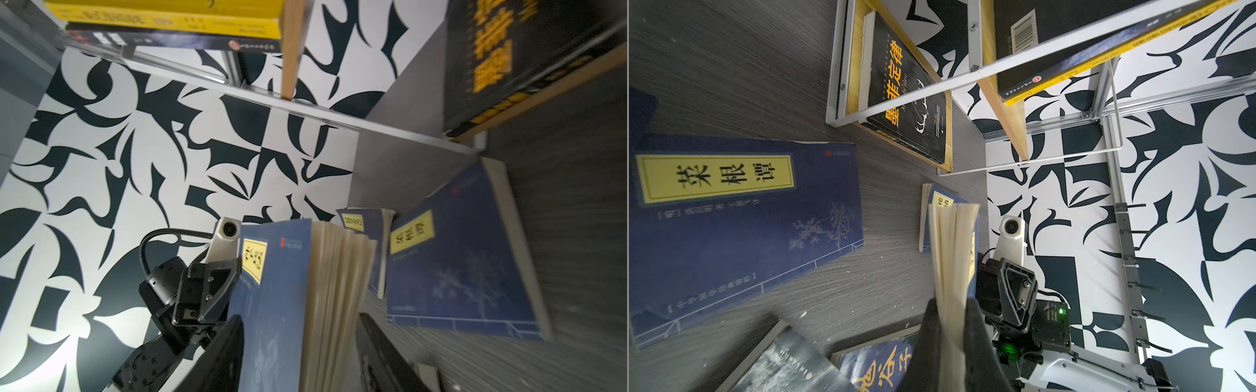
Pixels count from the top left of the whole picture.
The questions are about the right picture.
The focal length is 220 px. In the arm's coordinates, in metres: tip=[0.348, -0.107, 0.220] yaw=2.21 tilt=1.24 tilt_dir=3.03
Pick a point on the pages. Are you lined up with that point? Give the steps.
Pages: at (953, 257)
Where the gripper would land, going straight down: (732, 291)
Offset right in the picture ≈ -0.021 m, after correcting for the viewing angle (in raw pixels, the point is right of the landing spot)
Offset up in the picture ≈ 0.022 m
Picture right, in the arm's axes = (cos(yaw), sin(yaw)) = (cos(2.21), sin(2.21)) = (-0.597, 0.803)
Picture up, in the arm's axes = (-sin(yaw), cos(yaw)) = (-0.803, -0.597)
Move = offset right * picture right + offset up * picture up = -0.021 * (-0.597, 0.803) + 0.022 * (-0.803, -0.597) = (-0.005, -0.030) m
Goal = tip + move = (0.348, -0.107) + (-0.005, -0.030) = (0.343, -0.137) m
Distance to move = sqrt((-0.005)^2 + (-0.030)^2) = 0.030 m
Lined up (within 0.02 m)? 0.030 >= 0.02, so no
